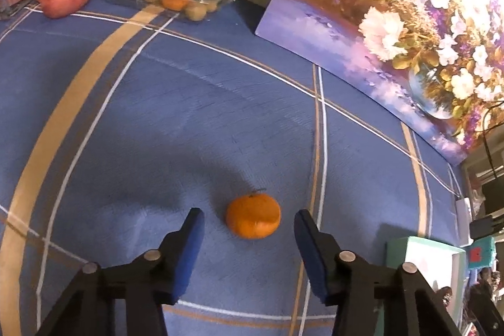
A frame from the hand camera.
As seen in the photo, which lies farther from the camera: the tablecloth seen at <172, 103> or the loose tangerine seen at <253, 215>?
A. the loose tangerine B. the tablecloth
B

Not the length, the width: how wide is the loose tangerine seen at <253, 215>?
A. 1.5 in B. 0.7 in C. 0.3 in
A

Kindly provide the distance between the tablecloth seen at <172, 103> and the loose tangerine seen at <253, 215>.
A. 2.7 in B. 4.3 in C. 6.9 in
B

